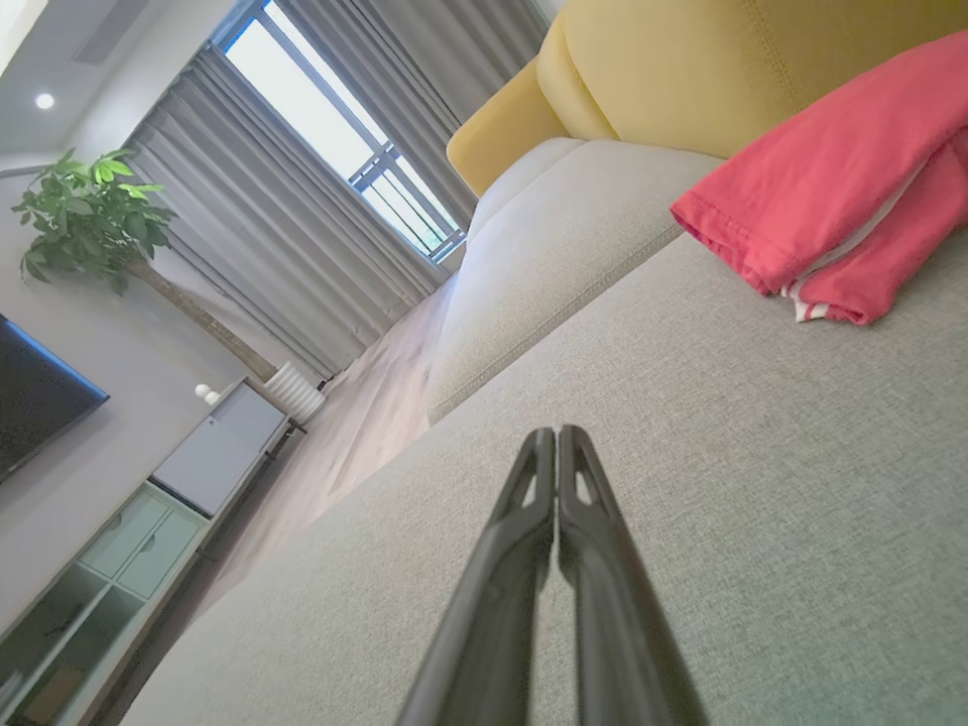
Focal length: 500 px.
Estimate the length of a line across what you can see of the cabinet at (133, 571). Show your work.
Physical size ≈ 35.2 cm
Opposite edges: (94, 536), (165, 600)
Size in pixels = √((165 - 94)² + (600 - 536)²) = 96 px
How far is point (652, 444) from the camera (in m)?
0.247
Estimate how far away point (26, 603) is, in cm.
157.5
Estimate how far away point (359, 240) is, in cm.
359.9
